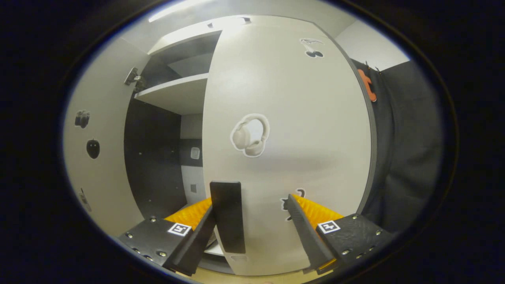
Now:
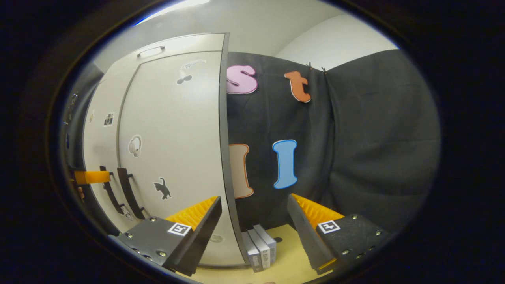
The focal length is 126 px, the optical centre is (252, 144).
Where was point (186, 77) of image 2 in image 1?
[315, 52]
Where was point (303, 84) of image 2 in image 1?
[369, 83]
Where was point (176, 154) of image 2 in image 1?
[330, 150]
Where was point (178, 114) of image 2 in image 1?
[328, 94]
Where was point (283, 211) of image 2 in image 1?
hidden
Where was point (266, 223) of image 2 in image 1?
hidden
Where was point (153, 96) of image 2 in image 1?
[277, 61]
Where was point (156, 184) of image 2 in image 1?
[287, 197]
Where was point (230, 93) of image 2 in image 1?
hidden
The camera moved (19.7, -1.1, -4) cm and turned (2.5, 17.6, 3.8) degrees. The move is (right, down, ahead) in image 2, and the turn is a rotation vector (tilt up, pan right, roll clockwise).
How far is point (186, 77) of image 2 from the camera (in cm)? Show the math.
Match in image 1: (315, 52)
Lens distortion: too large to triangulate
Estimated depth ≈ 21.7 cm
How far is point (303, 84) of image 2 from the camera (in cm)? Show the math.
Match in image 1: (369, 83)
Lens distortion: too large to triangulate
Estimated depth ≈ 71.2 cm
